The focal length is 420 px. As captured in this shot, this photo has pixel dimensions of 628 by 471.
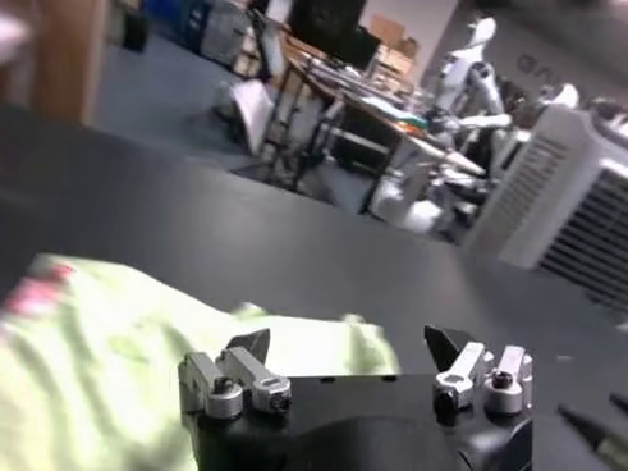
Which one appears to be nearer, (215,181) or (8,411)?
(8,411)

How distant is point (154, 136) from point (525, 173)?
2.273 m

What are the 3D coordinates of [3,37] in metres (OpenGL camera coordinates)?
(-0.557, 0.354, -0.775)

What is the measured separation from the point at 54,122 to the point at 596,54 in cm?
787.7

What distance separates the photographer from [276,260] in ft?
1.544

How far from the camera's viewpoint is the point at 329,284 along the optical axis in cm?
47.0

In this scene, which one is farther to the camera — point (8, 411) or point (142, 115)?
point (142, 115)

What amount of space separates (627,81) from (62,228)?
794.4 cm

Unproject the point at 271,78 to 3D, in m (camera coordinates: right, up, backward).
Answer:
(-0.374, 1.396, -3.770)

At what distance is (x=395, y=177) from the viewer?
10.811 feet

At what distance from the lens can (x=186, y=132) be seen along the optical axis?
3075 mm

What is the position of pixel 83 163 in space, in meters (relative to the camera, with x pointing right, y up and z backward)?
(-0.257, 0.080, -0.478)

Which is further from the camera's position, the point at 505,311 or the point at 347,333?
the point at 505,311

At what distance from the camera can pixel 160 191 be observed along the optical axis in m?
0.491

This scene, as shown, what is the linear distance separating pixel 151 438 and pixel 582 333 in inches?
26.60

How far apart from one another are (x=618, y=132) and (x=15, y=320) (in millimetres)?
1471

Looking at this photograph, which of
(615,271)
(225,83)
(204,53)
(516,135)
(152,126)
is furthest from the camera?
(204,53)

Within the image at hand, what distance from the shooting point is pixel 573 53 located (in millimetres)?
6418

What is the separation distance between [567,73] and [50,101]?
760.0 cm

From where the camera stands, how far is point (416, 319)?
48.5cm

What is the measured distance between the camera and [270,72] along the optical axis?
12.224 ft

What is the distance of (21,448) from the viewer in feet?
0.681

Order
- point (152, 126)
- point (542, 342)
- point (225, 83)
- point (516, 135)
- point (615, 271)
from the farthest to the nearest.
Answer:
point (225, 83) → point (152, 126) → point (516, 135) → point (615, 271) → point (542, 342)
